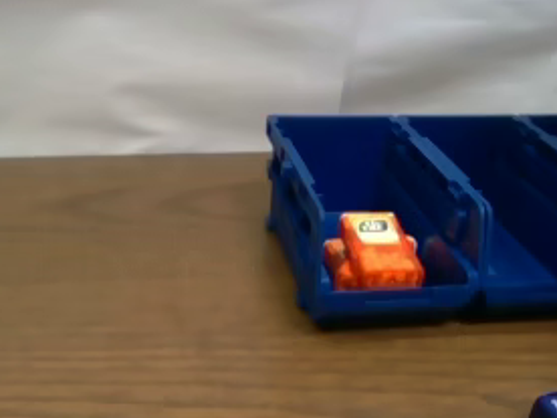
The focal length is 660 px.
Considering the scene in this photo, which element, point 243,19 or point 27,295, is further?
point 243,19

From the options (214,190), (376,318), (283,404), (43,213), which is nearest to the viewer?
(283,404)

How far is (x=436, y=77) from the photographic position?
638 millimetres

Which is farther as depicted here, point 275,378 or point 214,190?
point 214,190

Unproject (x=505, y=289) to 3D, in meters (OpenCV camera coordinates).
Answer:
(0.132, 0.048, 0.394)

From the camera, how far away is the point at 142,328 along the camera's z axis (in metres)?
0.388

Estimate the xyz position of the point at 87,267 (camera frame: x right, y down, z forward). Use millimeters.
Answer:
(-132, 40, 440)

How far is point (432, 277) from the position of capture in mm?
420

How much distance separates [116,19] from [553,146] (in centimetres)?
35.6

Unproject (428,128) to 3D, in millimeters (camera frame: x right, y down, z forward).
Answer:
(113, -60, 516)

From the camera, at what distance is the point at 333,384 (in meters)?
0.358

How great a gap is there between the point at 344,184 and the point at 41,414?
28.8 centimetres

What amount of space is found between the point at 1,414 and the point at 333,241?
0.222 m

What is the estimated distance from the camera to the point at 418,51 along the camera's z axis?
621mm

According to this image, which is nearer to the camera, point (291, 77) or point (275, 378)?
point (275, 378)

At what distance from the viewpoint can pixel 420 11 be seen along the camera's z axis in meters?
0.602

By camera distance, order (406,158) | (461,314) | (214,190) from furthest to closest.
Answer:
(214,190) > (406,158) > (461,314)

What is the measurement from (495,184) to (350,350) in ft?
0.730

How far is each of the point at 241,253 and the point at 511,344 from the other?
187mm

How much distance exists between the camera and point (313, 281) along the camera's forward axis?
37.6 centimetres

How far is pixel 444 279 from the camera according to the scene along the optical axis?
0.410m

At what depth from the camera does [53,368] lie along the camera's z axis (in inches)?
13.74

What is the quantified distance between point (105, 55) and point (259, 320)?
292 millimetres
